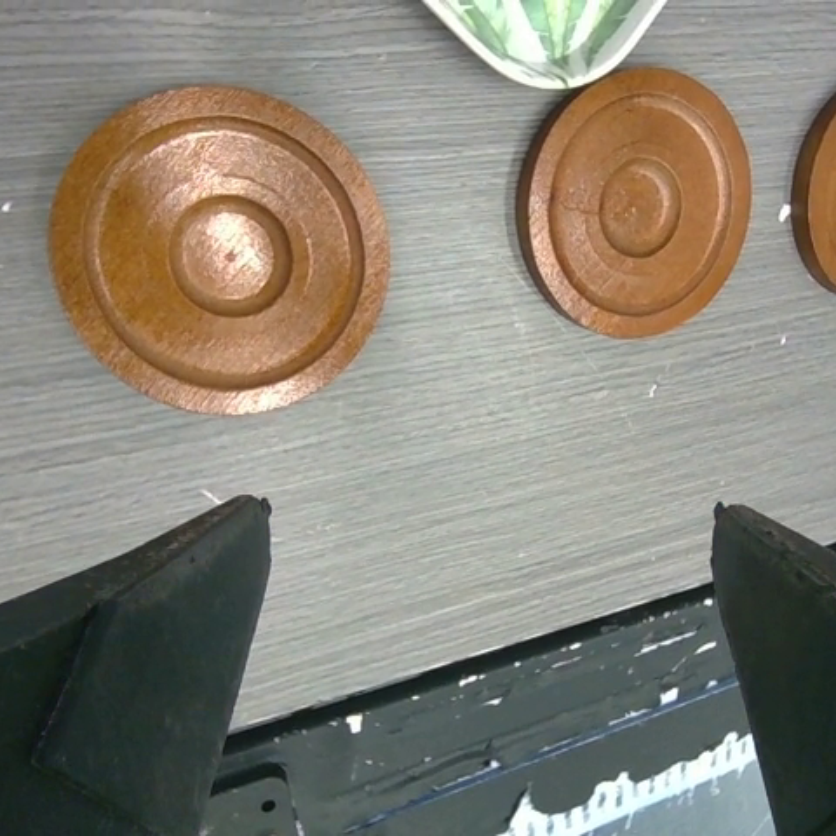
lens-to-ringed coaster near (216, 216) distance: 251 mm
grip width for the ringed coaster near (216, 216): 108 mm
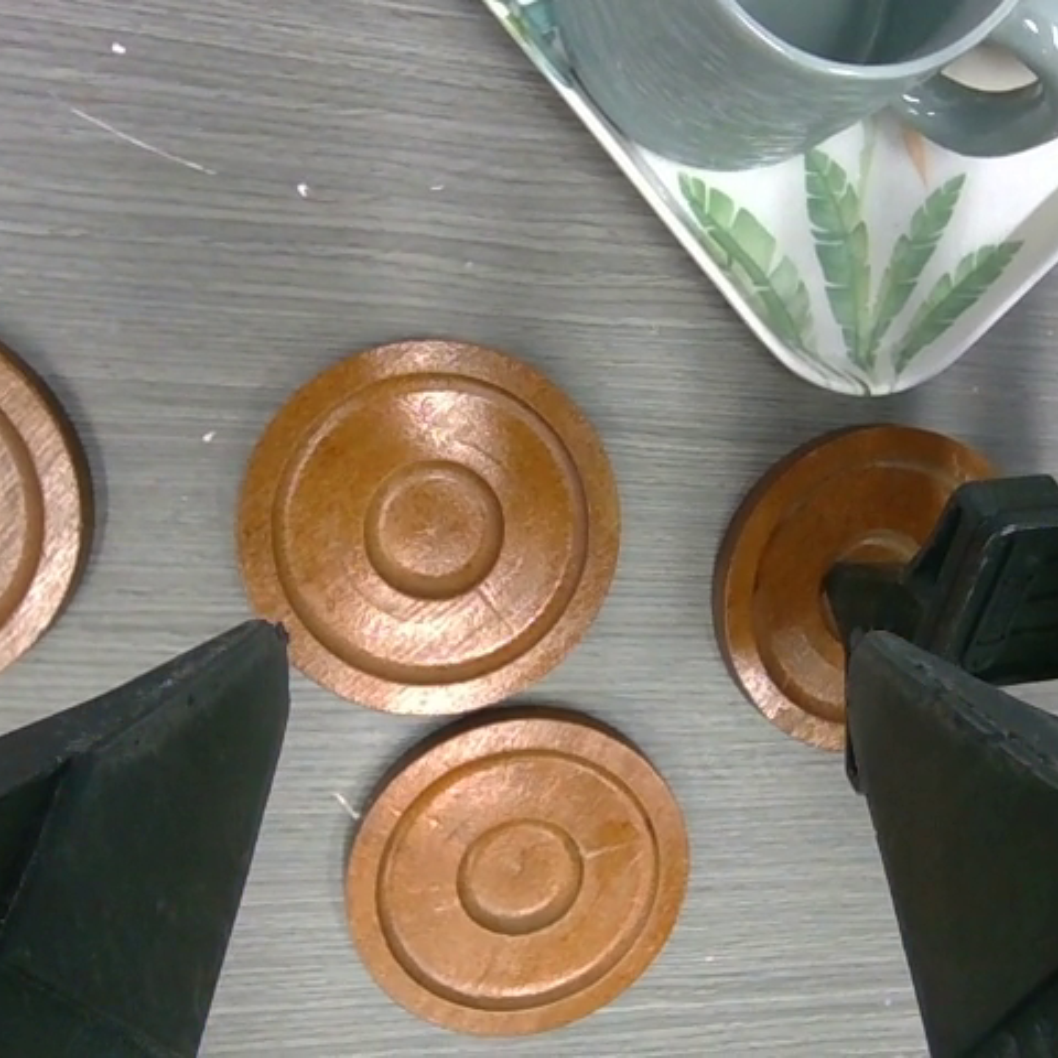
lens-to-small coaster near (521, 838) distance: 301 mm
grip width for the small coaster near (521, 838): 109 mm
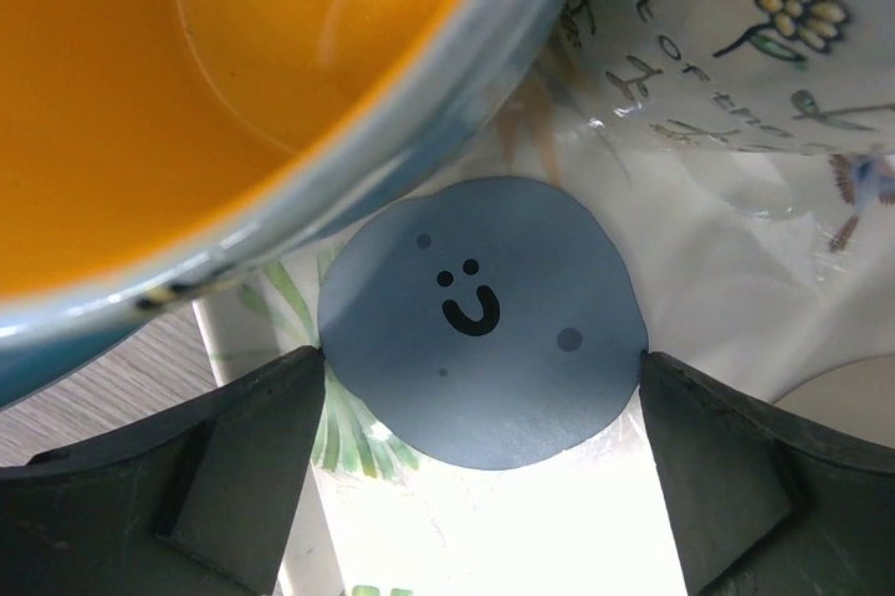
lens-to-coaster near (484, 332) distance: 149 mm
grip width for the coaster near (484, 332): 86 mm
